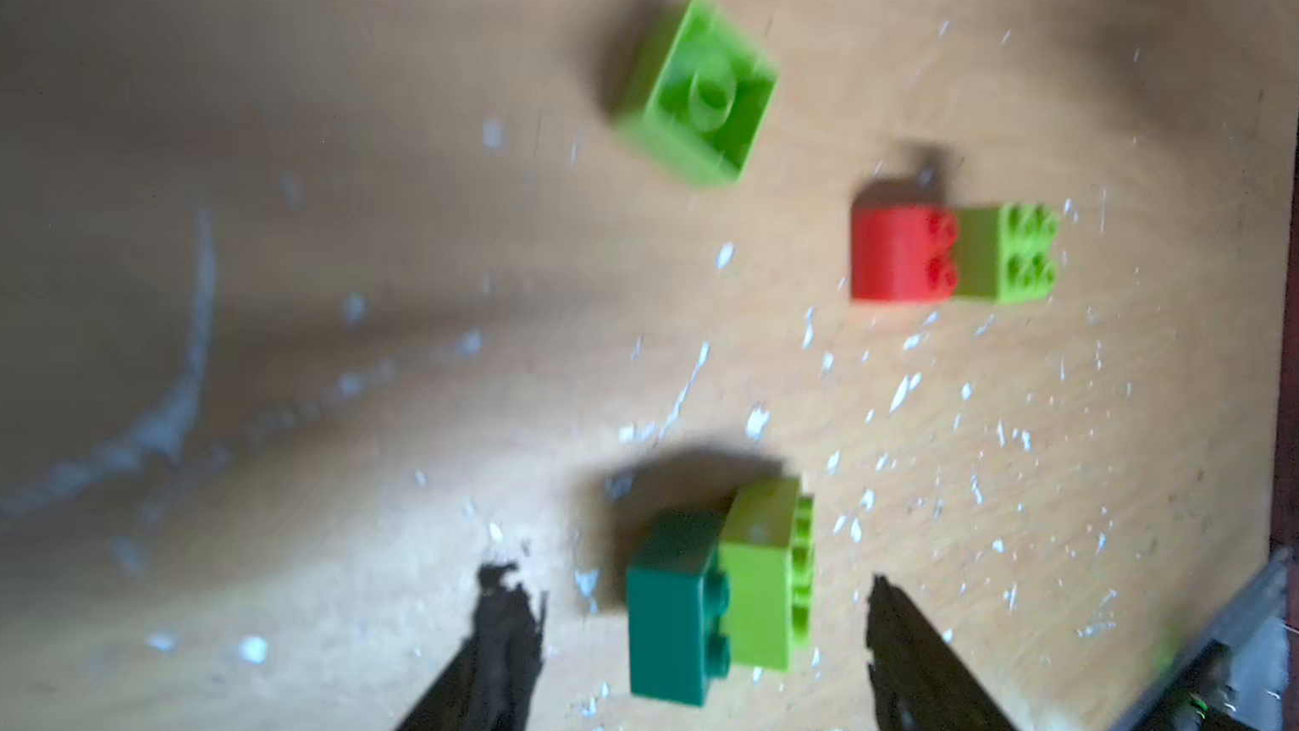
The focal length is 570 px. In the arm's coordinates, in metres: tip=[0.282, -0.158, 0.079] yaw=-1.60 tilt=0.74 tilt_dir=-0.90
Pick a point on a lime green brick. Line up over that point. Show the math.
Lime green brick: pixel (765, 548)
Spot straight below the gripper: (543, 488)
Error right in the image ≈ 0.047 m
Error up in the image ≈ -0.014 m
Image right, in the arm's axes = (cos(yaw), sin(yaw)) = (cos(-1.60), sin(-1.60)) = (-0.029, -1.000)
Image up, in the arm's axes = (-sin(yaw), cos(yaw)) = (1.000, -0.029)
Move = error right × image right + error up × image up = 0.047 × (-0.029, -1.000) + (-0.014) × (1.000, -0.029) = (-0.015, -0.047) m
New position = tip + move = (0.282, -0.158) + (-0.015, -0.047) = (0.267, -0.205) m
Length of the move = √((-0.015)² + (-0.047)²) = 0.049 m
Lined up before the move (within 0.02 m)? 0.049 ≥ 0.02, so no
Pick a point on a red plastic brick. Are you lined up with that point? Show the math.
Red plastic brick: pixel (901, 237)
Spot straight below the gripper: (543, 488)
Error right in the image ≈ 0.120 m
Error up in the image ≈ 0.066 m
Image right, in the arm's axes = (cos(yaw), sin(yaw)) = (cos(-1.60), sin(-1.60)) = (-0.029, -1.000)
Image up, in the arm's axes = (-sin(yaw), cos(yaw)) = (1.000, -0.029)
Move = error right × image right + error up × image up = 0.120 × (-0.029, -1.000) + 0.066 × (1.000, -0.029) = (0.063, -0.122) m
New position = tip + move = (0.282, -0.158) + (0.063, -0.122) = (0.345, -0.280) m
Length of the move = √(0.063² + (-0.122)²) = 0.137 m
Lined up (within 0.02 m)? 0.137 ≥ 0.02, so no
